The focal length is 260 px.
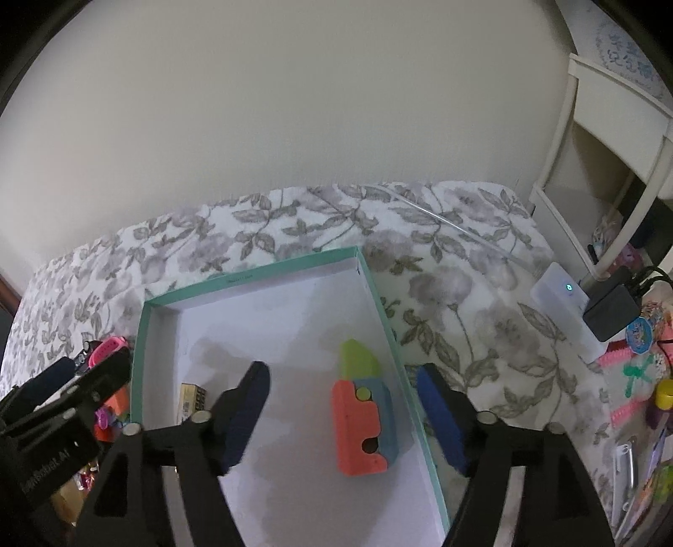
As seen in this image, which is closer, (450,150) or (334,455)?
(334,455)

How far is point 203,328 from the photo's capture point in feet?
0.739

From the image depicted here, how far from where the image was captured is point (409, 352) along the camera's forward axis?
206 millimetres

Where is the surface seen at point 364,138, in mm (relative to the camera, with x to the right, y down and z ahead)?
(32, -215, 304)

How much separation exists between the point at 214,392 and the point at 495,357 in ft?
0.806

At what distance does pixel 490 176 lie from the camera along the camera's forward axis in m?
0.341

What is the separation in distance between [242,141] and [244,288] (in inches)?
8.56

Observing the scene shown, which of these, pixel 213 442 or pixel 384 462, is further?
pixel 384 462

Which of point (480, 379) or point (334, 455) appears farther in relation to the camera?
point (480, 379)

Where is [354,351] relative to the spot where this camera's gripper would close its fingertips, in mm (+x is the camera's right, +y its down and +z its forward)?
(9, 5, 65)

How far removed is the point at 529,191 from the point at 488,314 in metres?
0.325

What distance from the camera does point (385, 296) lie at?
0.774 feet

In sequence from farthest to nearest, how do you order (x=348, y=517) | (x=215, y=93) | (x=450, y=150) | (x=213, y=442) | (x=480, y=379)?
(x=450, y=150), (x=215, y=93), (x=480, y=379), (x=348, y=517), (x=213, y=442)

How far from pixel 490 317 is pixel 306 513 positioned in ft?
0.755

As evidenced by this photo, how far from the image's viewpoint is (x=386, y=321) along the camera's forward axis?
190 mm

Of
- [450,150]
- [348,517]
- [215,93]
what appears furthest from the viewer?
[450,150]

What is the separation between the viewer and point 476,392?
0.594ft

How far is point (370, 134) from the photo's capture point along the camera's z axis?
0.299 meters

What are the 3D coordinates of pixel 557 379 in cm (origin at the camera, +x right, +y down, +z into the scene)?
(20.7, 8.0, 17.4)

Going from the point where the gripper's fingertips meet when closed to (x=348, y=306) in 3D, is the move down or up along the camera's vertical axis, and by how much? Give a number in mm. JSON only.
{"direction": "up", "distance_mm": 27}

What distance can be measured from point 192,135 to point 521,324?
46.8 centimetres

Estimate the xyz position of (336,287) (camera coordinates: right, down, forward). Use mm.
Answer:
(-5, -8, 240)

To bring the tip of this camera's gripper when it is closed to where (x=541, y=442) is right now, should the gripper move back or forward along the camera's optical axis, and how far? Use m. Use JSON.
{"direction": "back", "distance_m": 0.076}

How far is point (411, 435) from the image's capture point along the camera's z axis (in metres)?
0.164

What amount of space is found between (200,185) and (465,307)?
0.397 m

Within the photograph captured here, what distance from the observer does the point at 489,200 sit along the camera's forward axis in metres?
0.312

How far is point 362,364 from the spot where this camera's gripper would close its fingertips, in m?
0.061
